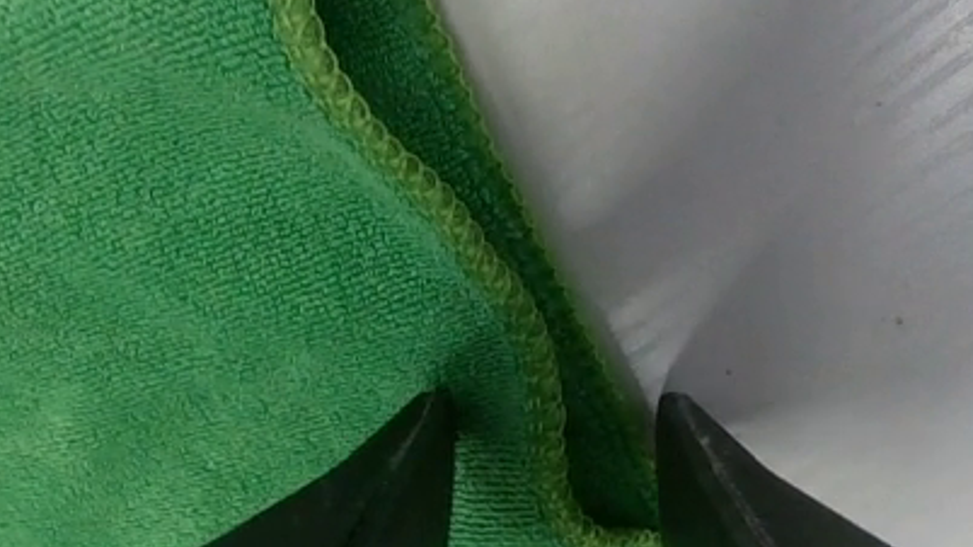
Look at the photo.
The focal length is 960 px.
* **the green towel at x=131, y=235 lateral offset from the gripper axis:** left by 6.4 centimeters
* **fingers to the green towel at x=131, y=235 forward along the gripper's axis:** 1.8 centimeters
